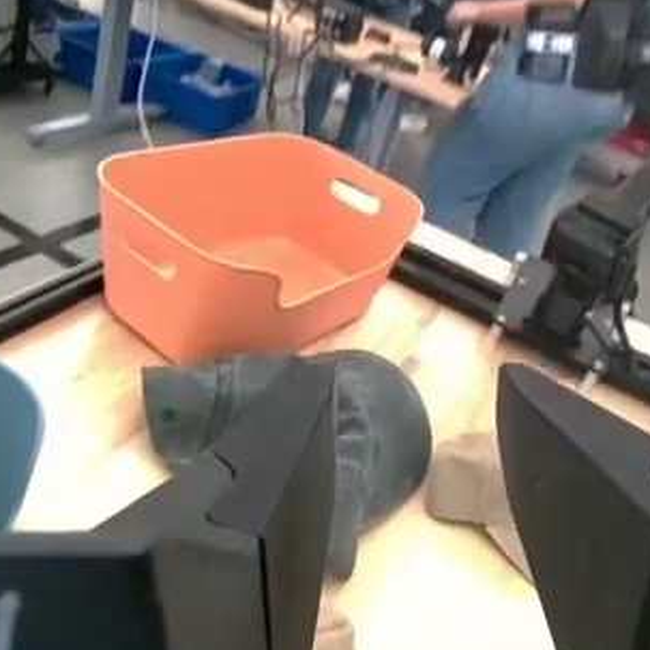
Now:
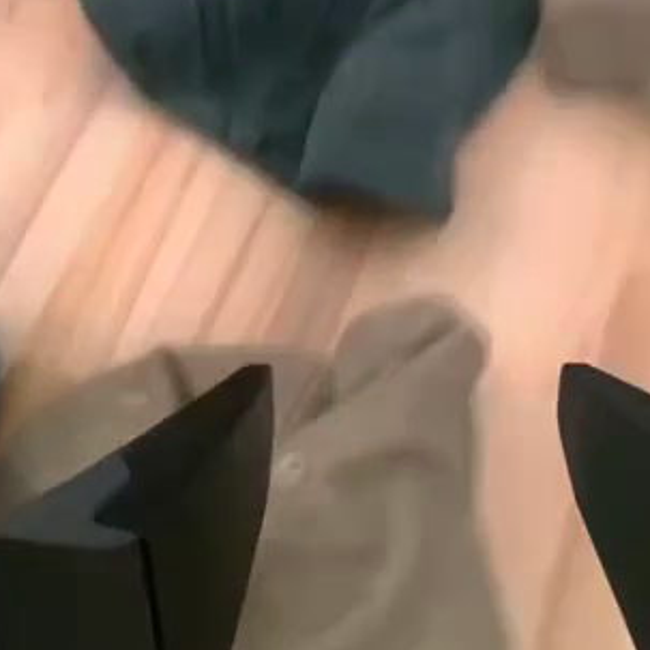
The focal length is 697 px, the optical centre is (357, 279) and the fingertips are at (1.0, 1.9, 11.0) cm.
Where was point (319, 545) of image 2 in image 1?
out of view
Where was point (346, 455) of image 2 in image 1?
out of view
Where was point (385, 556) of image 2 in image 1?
out of view
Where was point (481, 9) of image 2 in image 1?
[389, 451]
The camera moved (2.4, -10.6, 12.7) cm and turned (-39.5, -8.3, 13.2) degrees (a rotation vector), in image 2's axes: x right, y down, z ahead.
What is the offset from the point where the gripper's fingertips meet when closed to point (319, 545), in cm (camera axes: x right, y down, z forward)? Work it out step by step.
In image 1: out of view, so can't triangulate
Estimated depth ≈ 21.1 cm
Right of the camera = (x - centre x) × depth / focal length = (319 - 357) × 21.1 / 697 = -1.2 cm
Down from the camera = (y - centre y) × depth / focal length = (545 - 279) × 21.1 / 697 = 8.1 cm
Offset = (right, down, depth) - fingertips = (-1.2, 8.1, 21.1) - (1.0, 1.9, 11.0) = (-2.2, 6.2, 10.1) cm
Is that point where the fingertips would close? no
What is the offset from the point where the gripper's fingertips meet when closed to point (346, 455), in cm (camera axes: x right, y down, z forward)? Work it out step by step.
In image 1: out of view, so can't triangulate
Estimated depth ≈ 21.4 cm
Right of the camera = (x - centre x) × depth / focal length = (346 - 357) × 21.4 / 697 = -0.3 cm
Down from the camera = (y - centre y) × depth / focal length = (455 - 279) × 21.4 / 697 = 5.4 cm
Offset = (right, down, depth) - fingertips = (-0.3, 5.4, 21.4) - (1.0, 1.9, 11.0) = (-1.3, 3.5, 10.4) cm
Is that point where the fingertips would close? no
